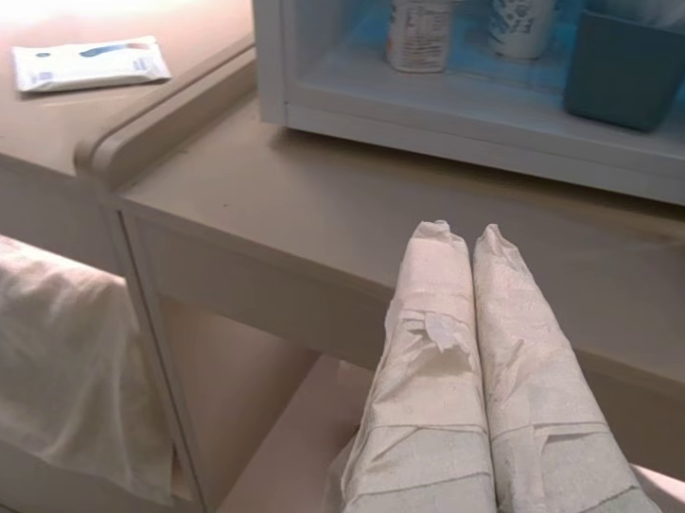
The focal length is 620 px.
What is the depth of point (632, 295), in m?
0.411
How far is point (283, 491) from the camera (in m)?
0.804
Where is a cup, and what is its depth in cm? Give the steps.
Position in the image: (515, 3)
Edge pixels: (492, 3), (559, 8)
Apparent span = √((559 - 492)² + (8 - 3)²) = 67 px
True span ≈ 5.5 cm
Depth = focal length × true span / apparent span = 620 × 5.5 / 67 = 50.9 cm
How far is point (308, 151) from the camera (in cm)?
49.4
